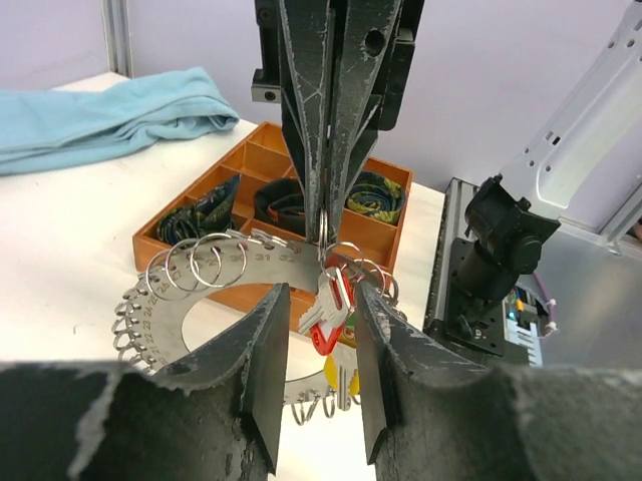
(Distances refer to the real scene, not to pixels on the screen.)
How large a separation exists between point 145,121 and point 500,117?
57.2 centimetres

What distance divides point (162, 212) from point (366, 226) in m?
0.243

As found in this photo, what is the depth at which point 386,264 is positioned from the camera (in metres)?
0.467

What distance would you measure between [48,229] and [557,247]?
0.721 m

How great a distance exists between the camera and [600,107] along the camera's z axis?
337mm

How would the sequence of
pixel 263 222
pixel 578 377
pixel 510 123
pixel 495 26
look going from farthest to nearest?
pixel 510 123, pixel 495 26, pixel 263 222, pixel 578 377

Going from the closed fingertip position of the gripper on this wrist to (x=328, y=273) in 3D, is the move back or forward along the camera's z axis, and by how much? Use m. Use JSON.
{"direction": "forward", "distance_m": 0.019}

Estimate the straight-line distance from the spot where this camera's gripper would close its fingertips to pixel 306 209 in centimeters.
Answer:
3.6

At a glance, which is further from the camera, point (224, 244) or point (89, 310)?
point (89, 310)

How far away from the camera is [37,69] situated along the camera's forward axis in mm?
664

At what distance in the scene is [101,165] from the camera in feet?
1.762

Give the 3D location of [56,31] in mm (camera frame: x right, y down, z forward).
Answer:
(-468, -361, 670)

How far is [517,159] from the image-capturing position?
406 millimetres

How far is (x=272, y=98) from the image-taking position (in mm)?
209

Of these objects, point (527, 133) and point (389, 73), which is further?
point (527, 133)

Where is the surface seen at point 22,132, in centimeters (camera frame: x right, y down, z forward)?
(-38.8, -13.7, 49.3)

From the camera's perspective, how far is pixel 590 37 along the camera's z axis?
1.847 feet

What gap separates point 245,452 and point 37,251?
444 mm

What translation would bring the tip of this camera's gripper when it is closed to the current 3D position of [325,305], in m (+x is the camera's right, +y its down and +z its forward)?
(0.002, 0.009, 0.023)

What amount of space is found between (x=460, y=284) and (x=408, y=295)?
0.067m

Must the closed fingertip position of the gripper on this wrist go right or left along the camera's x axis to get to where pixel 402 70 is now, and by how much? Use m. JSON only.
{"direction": "right", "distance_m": 0.038}

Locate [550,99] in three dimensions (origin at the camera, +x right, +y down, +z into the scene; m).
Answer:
(0.359, -0.226, 0.624)

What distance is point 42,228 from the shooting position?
427 millimetres

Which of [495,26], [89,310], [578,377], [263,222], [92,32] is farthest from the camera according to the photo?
[92,32]

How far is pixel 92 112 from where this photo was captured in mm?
553

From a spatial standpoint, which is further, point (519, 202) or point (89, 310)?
point (519, 202)

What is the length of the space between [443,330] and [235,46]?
626 mm
